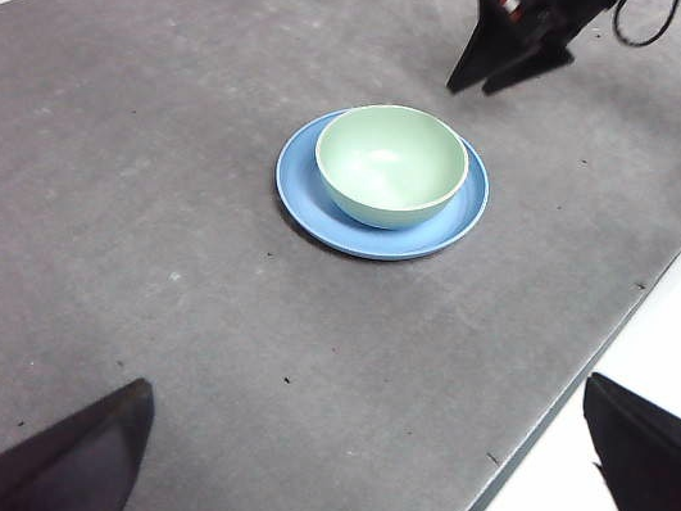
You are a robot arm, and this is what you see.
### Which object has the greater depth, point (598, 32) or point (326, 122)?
The farther one is point (598, 32).

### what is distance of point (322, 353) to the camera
It's 45.5 cm away.

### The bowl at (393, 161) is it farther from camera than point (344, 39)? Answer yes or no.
no

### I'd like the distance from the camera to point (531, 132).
Estimated at 63.6 cm.

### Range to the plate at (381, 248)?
It's 50.9 cm away.

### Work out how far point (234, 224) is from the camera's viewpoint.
53.6 cm or so.

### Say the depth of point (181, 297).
It's 48.5 cm away.

